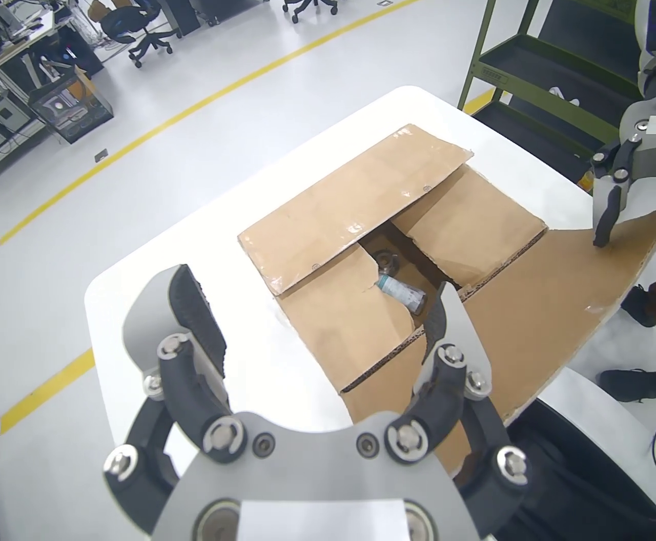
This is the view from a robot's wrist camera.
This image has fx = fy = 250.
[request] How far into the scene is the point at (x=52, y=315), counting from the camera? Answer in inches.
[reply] 50.3 inches
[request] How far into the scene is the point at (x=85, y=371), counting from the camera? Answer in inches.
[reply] 43.7 inches
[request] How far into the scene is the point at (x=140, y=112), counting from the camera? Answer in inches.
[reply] 78.8 inches
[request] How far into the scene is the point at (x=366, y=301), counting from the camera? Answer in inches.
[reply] 10.7 inches
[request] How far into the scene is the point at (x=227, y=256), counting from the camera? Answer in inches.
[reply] 20.4 inches
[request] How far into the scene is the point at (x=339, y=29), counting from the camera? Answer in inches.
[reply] 82.7 inches
